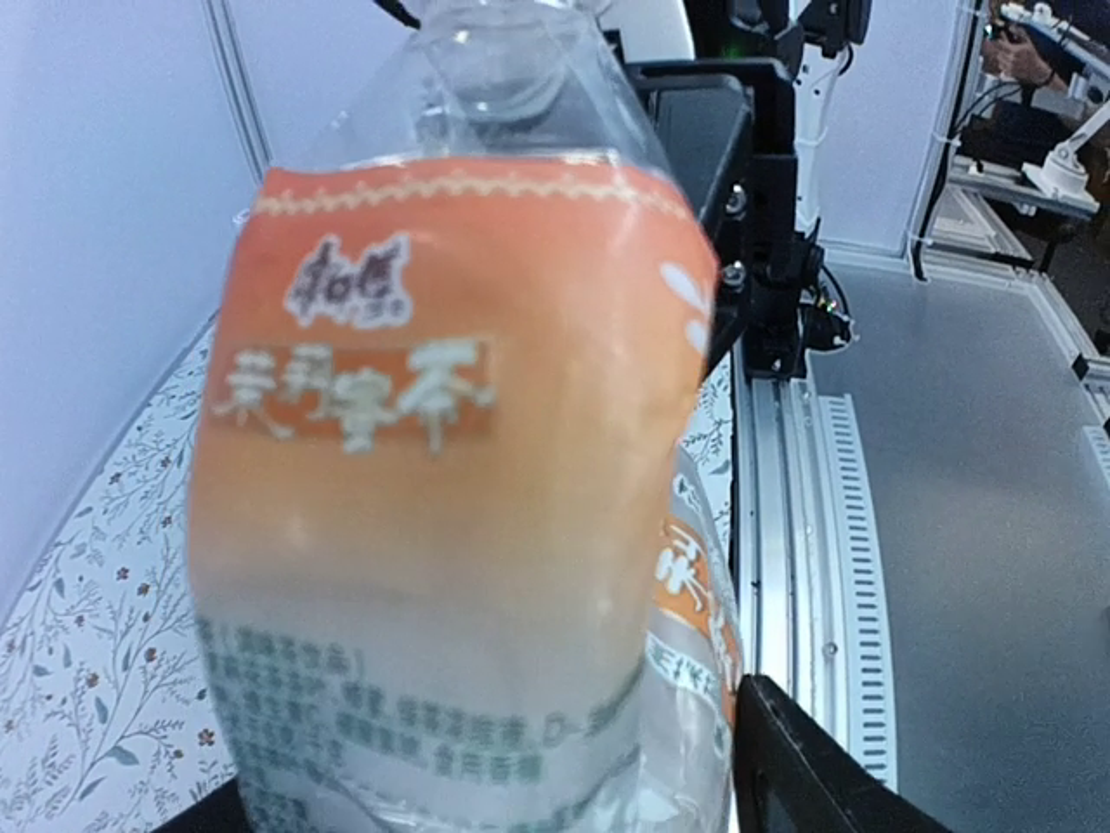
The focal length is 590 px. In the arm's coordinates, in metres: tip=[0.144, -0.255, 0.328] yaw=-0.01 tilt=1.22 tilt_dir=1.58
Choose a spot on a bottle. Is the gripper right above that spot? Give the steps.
Bottle: pixel (483, 354)
Where the gripper would land: (551, 708)
Error right in the picture ≈ -0.002 m
Error up in the picture ≈ 0.009 m
Picture right, in the arm's axes = (cos(yaw), sin(yaw)) = (cos(-0.01), sin(-0.01)) = (1.000, -0.010)
Picture up, in the arm's axes = (-sin(yaw), cos(yaw)) = (0.010, 1.000)
Move = error right × picture right + error up × picture up = -0.002 × (1.000, -0.010) + 0.009 × (0.010, 1.000) = (-0.002, 0.009) m
New position = tip + move = (0.144, -0.255) + (-0.002, 0.009) = (0.142, -0.246) m
Distance to move = √((-0.002)² + 0.009²) = 0.009 m
Lined up (within 0.02 m)? 0.009 < 0.02, so yes
